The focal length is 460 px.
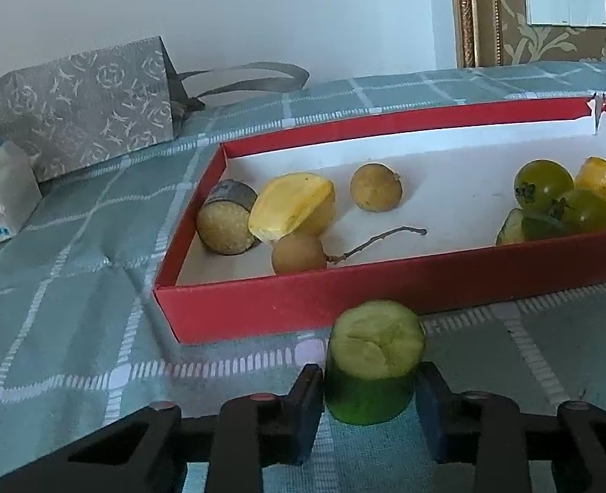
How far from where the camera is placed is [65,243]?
336 millimetres

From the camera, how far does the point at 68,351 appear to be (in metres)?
0.222

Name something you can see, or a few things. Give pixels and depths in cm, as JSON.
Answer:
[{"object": "red box", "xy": [435, 286], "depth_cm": 18.4}, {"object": "grey paper bag", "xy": [71, 107], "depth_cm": 45.4}]

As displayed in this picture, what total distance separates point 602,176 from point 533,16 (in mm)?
565

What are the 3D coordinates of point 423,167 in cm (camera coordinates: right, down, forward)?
(8.6, -5.8, 32.3)

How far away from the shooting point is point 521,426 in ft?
0.263

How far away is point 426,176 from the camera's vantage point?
1.016 ft

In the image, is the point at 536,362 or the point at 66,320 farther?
the point at 66,320

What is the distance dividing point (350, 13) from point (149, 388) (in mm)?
706

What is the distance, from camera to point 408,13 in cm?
71.4

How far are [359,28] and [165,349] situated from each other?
0.682 metres

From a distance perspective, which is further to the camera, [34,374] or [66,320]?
[66,320]

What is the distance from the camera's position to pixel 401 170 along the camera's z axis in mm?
324

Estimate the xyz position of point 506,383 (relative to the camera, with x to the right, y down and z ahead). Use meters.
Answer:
(0.077, 0.052, 0.159)

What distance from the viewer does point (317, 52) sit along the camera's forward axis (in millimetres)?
742

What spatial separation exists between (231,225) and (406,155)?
0.159m

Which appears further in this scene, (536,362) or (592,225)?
(592,225)

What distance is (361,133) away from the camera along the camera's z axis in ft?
1.132
